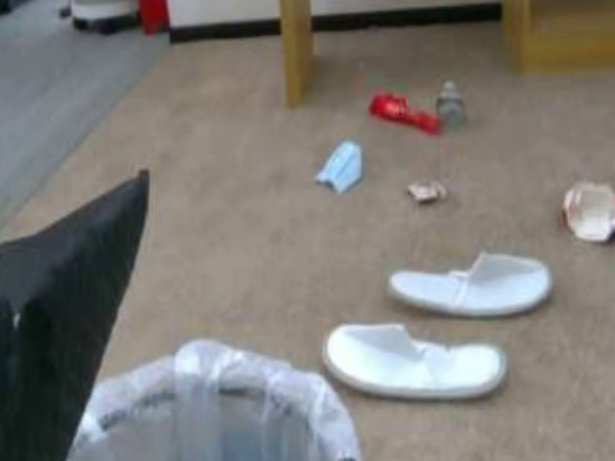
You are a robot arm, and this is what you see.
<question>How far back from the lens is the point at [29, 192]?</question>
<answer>147 centimeters</answer>
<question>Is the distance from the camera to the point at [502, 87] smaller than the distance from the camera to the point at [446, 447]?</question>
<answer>no</answer>
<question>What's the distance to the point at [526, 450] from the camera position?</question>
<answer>74 centimeters</answer>
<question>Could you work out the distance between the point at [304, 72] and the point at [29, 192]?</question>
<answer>77 centimeters</answer>
